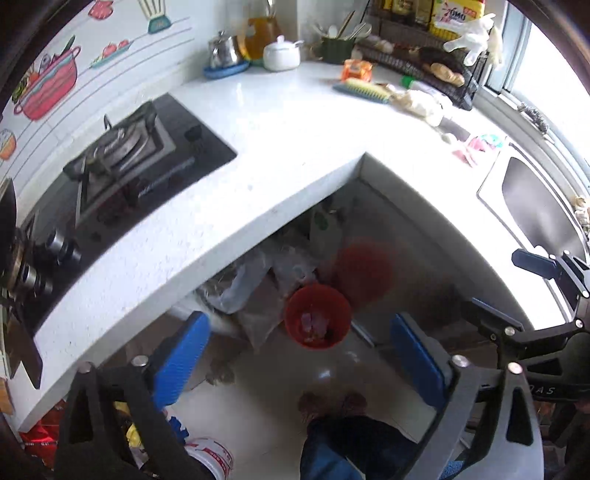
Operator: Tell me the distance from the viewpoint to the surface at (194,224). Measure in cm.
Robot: Looks like 22.3 cm.
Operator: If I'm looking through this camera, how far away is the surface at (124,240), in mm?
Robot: 214 mm or so.
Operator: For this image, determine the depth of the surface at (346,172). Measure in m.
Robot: I'd say 0.279 m.
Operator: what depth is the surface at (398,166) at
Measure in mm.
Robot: The depth is 260 mm.
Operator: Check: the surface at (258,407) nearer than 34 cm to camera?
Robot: No
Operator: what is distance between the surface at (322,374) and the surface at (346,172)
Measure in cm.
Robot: 81.1 cm
